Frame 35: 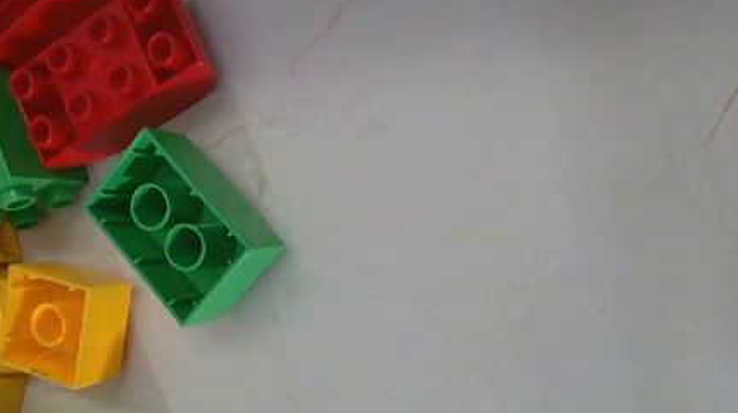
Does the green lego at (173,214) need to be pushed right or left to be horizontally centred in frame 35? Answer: right
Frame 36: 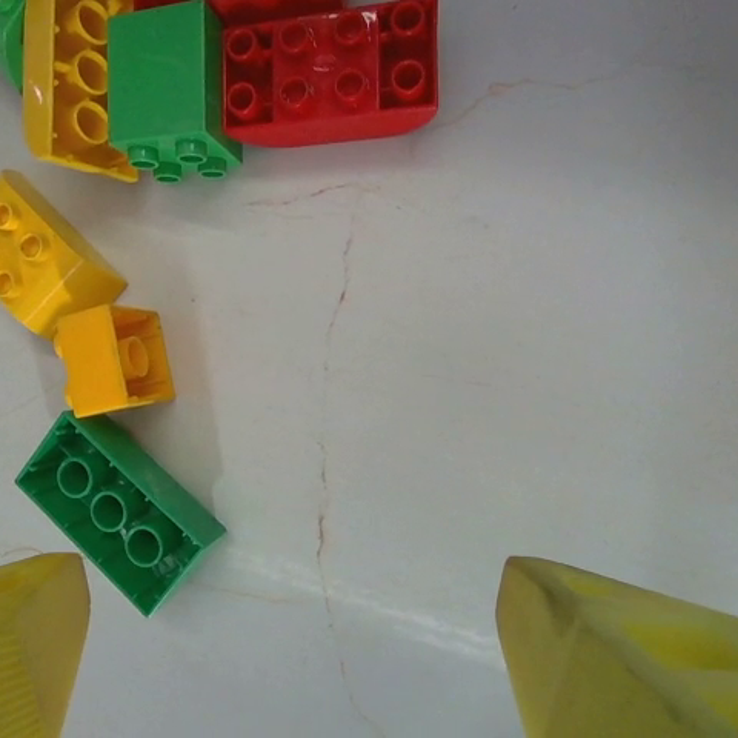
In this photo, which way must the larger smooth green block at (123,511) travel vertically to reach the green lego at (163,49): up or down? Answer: up
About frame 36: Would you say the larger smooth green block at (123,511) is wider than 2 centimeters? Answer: yep
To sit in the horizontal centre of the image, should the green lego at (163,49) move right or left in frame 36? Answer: right
